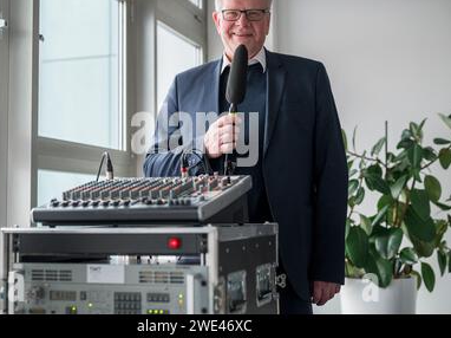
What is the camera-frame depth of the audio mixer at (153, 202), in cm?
123.0
